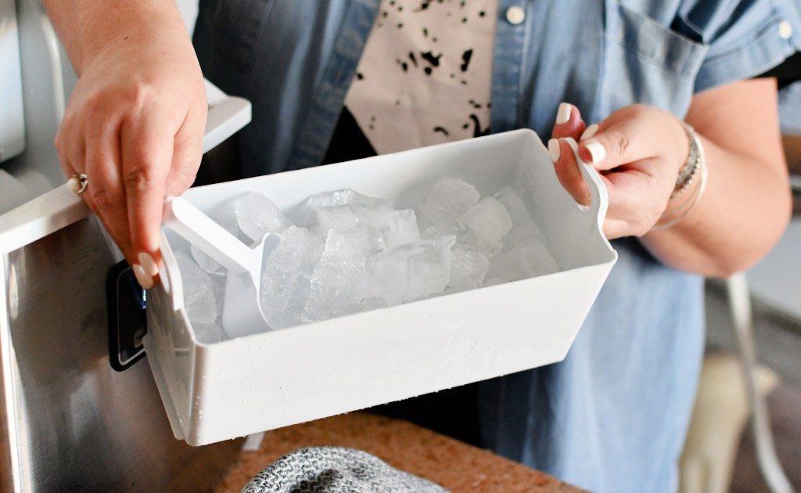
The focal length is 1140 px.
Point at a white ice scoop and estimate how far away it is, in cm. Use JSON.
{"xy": [230, 258], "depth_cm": 61.6}
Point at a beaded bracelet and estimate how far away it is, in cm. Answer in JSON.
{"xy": [687, 180], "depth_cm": 80.5}
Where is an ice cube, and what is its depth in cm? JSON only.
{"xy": [281, 272], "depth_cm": 65.8}
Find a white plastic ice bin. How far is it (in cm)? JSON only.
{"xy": [391, 332], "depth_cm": 60.3}
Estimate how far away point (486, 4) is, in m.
0.852
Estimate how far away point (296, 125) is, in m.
0.926
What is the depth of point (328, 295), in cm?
65.1
